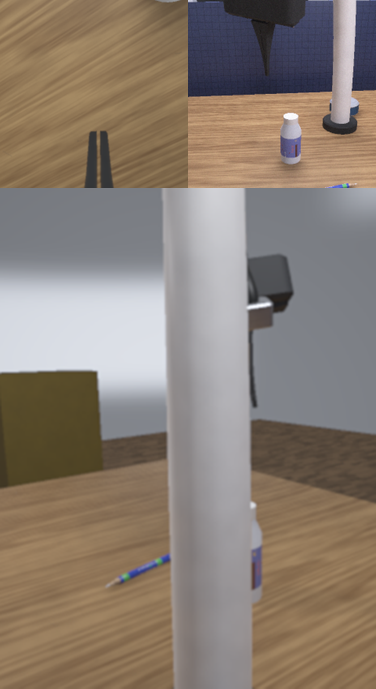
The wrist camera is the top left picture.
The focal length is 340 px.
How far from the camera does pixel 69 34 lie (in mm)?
283

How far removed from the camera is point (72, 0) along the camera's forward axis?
27.4 cm

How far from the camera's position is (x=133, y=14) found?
0.888 feet

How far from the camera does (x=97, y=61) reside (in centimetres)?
28.8

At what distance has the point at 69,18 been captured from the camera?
0.915 feet

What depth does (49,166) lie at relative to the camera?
0.33m

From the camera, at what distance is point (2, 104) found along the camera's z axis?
0.31 m

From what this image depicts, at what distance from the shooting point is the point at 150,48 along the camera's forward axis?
278mm
